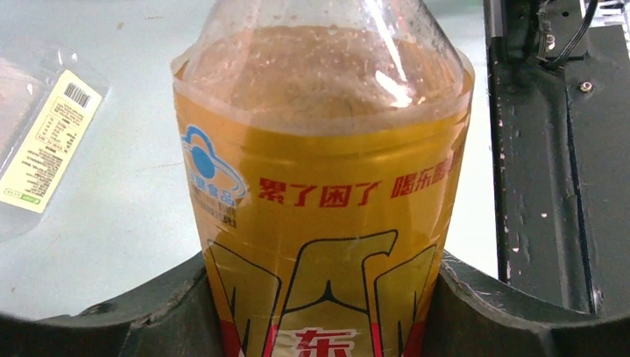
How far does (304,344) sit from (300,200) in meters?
0.040

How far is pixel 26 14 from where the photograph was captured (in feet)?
1.746

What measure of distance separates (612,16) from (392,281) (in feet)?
1.393

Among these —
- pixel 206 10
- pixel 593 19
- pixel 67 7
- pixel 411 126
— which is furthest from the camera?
pixel 67 7

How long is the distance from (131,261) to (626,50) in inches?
19.83

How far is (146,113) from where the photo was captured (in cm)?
42.6

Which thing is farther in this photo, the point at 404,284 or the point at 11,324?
the point at 404,284

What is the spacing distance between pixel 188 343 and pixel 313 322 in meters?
0.028

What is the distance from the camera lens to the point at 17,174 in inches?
14.21

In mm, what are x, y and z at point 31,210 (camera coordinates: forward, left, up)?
(382, 280, -32)

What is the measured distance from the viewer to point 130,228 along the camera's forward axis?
0.378 meters

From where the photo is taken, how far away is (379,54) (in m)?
0.069

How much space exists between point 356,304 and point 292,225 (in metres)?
0.025

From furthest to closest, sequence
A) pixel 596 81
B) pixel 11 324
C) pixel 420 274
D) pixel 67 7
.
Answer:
pixel 67 7 → pixel 596 81 → pixel 420 274 → pixel 11 324

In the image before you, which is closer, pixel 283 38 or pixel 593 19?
pixel 283 38

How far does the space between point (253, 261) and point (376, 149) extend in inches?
1.40

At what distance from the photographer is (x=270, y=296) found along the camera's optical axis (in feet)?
0.265

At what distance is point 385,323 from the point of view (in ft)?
0.286

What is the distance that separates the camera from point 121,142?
418 mm

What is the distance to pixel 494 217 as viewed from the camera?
1.019 ft

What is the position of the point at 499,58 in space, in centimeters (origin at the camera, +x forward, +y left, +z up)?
(36.1, -18.0, 11.7)

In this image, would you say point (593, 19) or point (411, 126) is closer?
point (411, 126)

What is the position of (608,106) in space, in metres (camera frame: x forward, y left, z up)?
(0.319, -0.260, 0.064)
